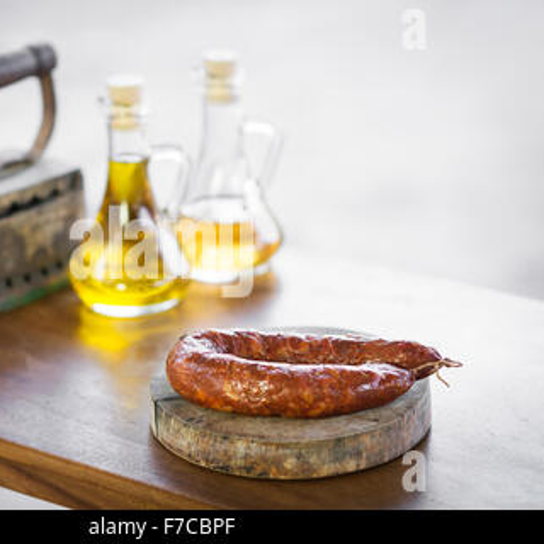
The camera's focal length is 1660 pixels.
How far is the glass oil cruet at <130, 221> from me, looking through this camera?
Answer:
Roughly 123.4 cm from the viewpoint.
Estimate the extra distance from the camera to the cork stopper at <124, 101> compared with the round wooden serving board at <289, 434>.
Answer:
Looks like 19.2 cm.
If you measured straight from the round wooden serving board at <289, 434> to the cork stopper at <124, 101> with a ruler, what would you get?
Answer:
Looks like 31.3 cm.
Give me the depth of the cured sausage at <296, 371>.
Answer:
The depth is 102.8 cm.
